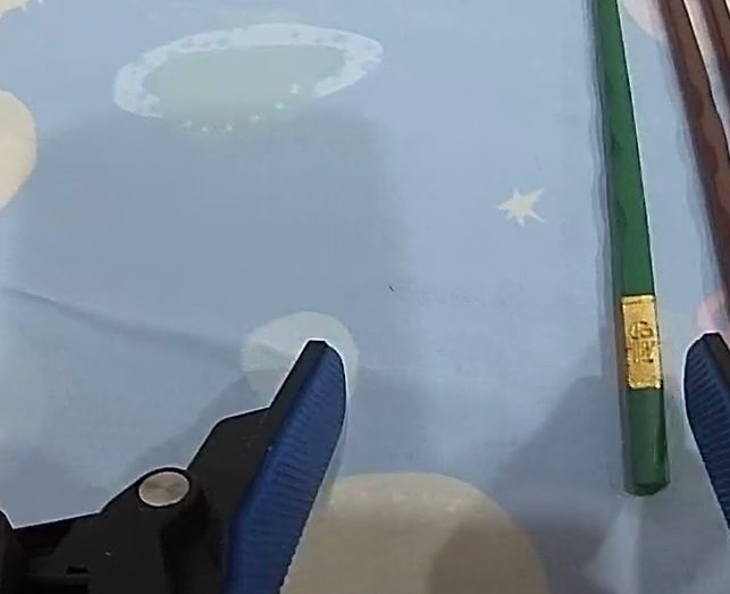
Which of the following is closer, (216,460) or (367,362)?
(216,460)

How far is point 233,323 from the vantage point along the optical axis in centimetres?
15.0

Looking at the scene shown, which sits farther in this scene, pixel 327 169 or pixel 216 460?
pixel 327 169

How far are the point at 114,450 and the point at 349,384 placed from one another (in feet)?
0.176

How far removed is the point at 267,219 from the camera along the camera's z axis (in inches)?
6.25

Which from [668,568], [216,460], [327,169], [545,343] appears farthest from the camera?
[327,169]

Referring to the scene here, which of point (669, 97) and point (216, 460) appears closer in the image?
point (216, 460)

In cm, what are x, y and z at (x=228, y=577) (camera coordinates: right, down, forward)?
(-1.7, 3.3, 7.6)

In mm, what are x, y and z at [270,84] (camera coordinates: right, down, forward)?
(-26, -54, 175)

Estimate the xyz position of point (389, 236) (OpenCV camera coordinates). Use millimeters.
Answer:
(5, -13, 153)

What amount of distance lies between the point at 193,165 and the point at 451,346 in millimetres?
78

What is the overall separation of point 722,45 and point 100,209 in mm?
168

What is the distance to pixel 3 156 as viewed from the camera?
0.587 ft

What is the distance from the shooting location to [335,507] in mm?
131

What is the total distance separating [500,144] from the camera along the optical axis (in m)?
0.158

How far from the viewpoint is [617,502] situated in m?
0.123

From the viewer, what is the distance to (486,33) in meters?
0.173

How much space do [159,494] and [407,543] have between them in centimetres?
5.7

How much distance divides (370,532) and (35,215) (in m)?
0.114

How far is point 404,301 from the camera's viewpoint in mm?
146

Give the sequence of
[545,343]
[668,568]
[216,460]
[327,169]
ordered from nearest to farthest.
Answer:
1. [216,460]
2. [668,568]
3. [545,343]
4. [327,169]

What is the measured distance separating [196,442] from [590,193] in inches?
4.00

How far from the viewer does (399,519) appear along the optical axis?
129 millimetres
